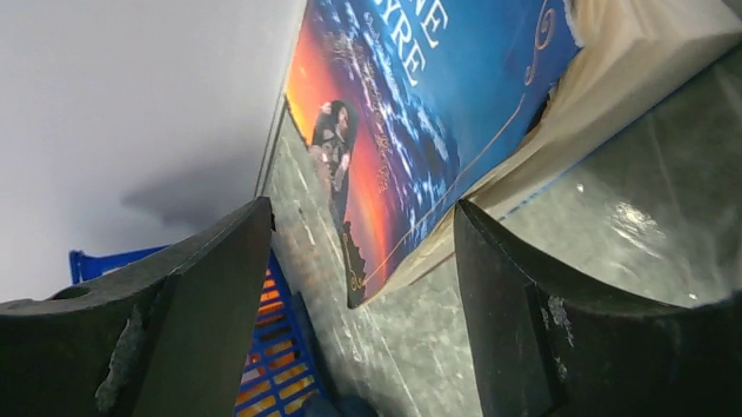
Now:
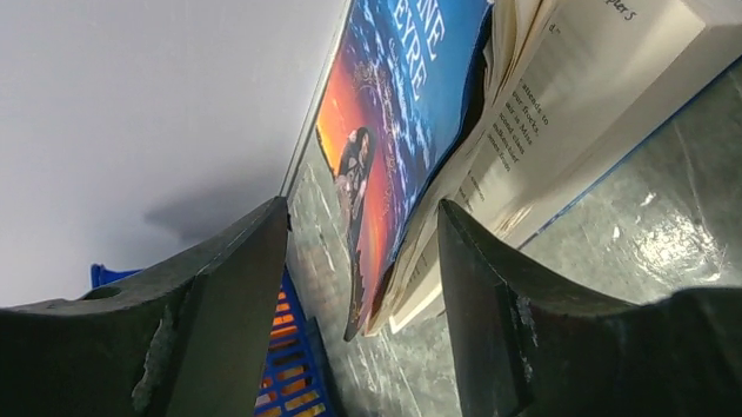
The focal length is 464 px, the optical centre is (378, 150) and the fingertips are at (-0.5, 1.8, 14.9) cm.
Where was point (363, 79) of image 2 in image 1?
[335, 50]
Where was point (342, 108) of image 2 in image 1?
[312, 78]
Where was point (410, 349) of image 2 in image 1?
[390, 318]
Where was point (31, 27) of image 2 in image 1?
out of view
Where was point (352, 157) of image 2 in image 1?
[327, 129]
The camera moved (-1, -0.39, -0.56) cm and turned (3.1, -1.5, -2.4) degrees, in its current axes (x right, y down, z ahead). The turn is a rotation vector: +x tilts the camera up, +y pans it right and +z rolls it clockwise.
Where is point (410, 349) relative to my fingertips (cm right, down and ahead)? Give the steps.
Match in image 1: (390, 318)
Lens distortion: small
Corrected for the turn = (390, 318) rotated by (-3.1, 1.5, 2.4) degrees = (395, 348)
Parallax in x = 395 - 410 = -15 px
Pixels from centre = 395 - 378 = 17 px
Depth = (focal length * move right - pixels from centre * move ahead) / parallax = (464 * (-1) - 17 * (-0.56)) / (-15) = (-464 - (-9.52)) / (-15) = -454.48 / (-15) = 30.3 cm
Right of the camera = (x - centre x) * depth / focal length = (410 - 378) * 30.3 / 464 = 2.1 cm
Down from the camera = (y - centre y) * depth / focal length = (349 - 150) * 30.3 / 464 = 13.0 cm
Offset = (right, down, depth) - fingertips = (2.1, 13.0, 30.3) - (-0.5, 1.8, 14.9) = (2.6, 11.2, 15.4) cm
If I closed now, would that point be between the fingertips? no
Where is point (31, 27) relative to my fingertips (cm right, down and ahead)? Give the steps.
Match in image 1: out of view, so can't triangulate
Depth by eye: about 25.1 cm
Right of the camera: about -19.1 cm
Down from the camera: about -6.8 cm
Offset = (right, down, depth) - fingertips = (-19.1, -6.8, 25.1) - (-0.5, 1.8, 14.9) = (-18.6, -8.6, 10.2) cm
If I closed now, would that point be between the fingertips? no
